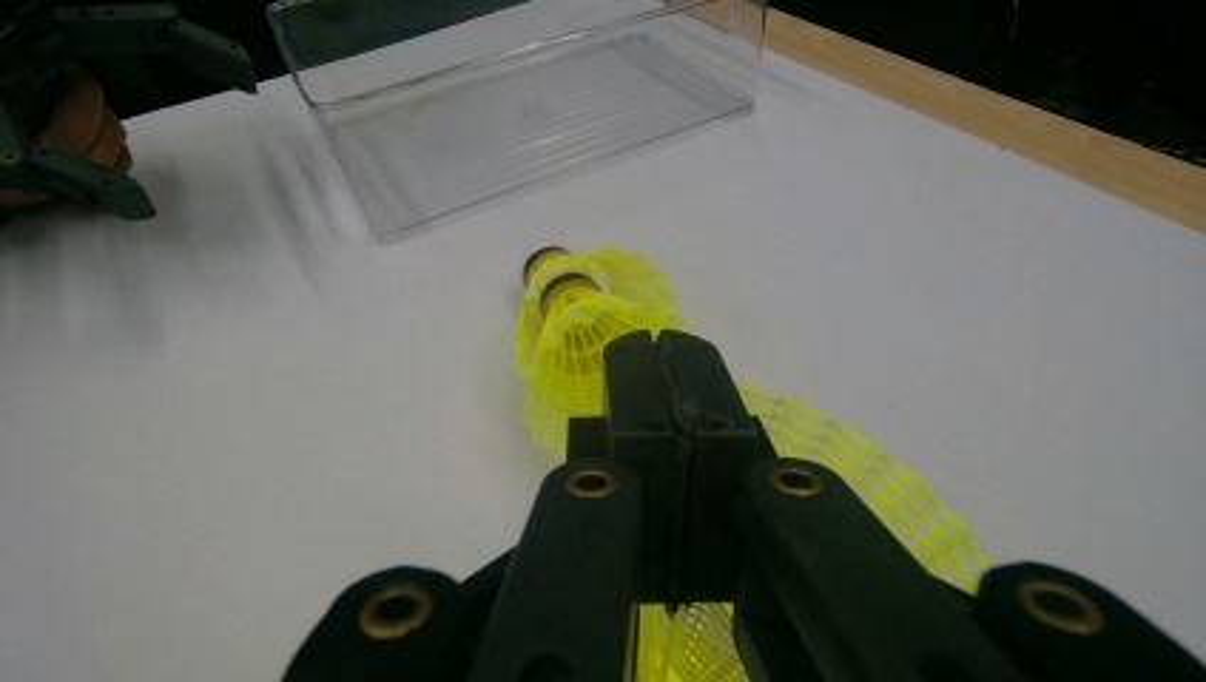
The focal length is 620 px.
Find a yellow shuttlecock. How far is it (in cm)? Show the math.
Location: (595, 296)
Endpoints: (524, 382), (637, 257)
Size in pixels = sqrt((637 - 524)**2 + (382 - 257)**2) = 169 px
Actual size ~ 6.1 cm
Depth = focal length * actual size / size in pixels = 620 * 6.1 / 169 = 22.4 cm
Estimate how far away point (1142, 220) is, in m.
0.301
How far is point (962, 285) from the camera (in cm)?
27.8
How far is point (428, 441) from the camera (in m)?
0.240
